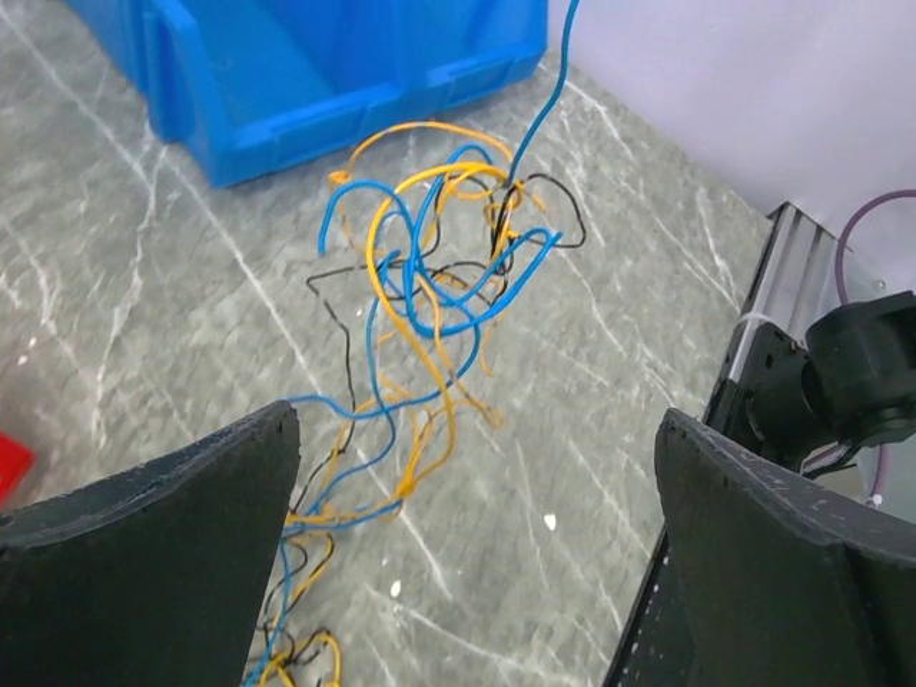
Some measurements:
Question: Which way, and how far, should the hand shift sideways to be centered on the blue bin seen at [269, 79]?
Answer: 0.170 meters to the left.

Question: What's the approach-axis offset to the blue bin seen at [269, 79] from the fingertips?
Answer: 0.360 meters.

